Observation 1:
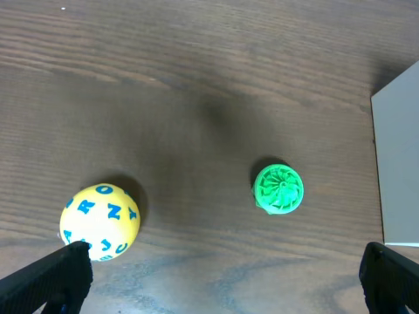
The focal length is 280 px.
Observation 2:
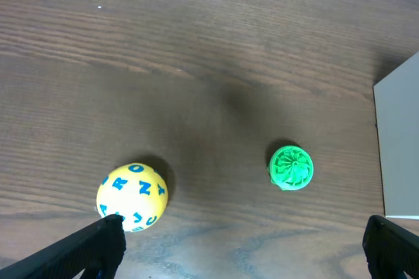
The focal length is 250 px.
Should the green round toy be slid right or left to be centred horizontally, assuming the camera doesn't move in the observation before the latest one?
left
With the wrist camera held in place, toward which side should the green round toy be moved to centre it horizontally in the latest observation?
left
